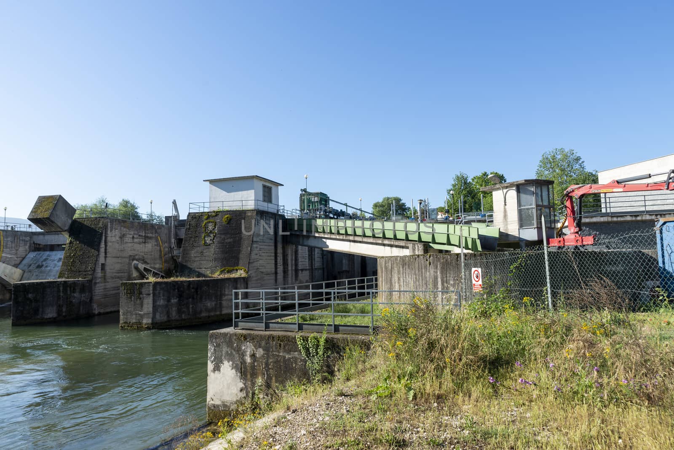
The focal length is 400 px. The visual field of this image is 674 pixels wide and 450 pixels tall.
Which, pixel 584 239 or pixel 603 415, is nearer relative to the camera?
pixel 603 415

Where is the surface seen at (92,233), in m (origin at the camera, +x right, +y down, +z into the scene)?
(-18.61, 0.63, 30.06)

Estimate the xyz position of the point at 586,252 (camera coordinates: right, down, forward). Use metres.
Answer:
(7.69, 0.84, 12.19)

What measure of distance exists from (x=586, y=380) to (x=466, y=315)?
8.29 feet

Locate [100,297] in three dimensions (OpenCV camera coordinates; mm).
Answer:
(-17457, 5354, 29109)

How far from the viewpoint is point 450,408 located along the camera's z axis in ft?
17.8

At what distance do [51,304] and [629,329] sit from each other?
31.4m

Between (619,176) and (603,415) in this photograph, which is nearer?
(603,415)

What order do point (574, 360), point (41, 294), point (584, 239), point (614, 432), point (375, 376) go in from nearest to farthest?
1. point (614, 432)
2. point (574, 360)
3. point (375, 376)
4. point (584, 239)
5. point (41, 294)

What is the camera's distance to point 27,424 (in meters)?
10.6

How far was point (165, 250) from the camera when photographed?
35781 mm

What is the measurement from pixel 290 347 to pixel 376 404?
3.82 meters

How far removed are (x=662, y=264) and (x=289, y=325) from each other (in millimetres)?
11956

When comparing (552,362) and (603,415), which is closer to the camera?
(603,415)

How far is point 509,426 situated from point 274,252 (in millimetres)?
27155

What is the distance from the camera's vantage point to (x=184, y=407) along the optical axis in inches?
444

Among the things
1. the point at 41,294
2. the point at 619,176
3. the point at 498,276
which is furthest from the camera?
the point at 619,176

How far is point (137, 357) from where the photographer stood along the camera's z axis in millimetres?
17062

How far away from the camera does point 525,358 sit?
20.1ft

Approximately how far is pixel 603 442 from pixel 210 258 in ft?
91.2

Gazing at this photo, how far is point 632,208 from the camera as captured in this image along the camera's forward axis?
27.7 m

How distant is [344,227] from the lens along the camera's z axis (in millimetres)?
28734

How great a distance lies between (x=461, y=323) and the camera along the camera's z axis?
6777mm
